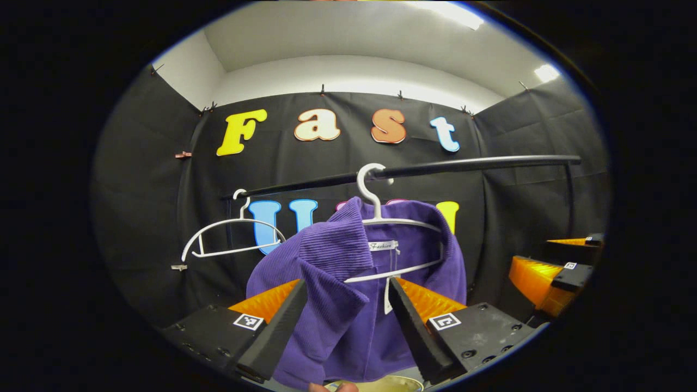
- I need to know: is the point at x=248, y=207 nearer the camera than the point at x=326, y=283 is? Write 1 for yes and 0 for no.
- 0
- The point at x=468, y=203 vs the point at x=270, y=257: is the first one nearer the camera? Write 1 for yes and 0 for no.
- 0
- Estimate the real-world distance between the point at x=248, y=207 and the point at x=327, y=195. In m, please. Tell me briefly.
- Around 0.392 metres, point to point.
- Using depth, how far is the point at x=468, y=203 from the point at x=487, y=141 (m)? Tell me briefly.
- About 0.528 metres.
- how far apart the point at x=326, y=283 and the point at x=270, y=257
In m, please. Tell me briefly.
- roughly 0.084 metres
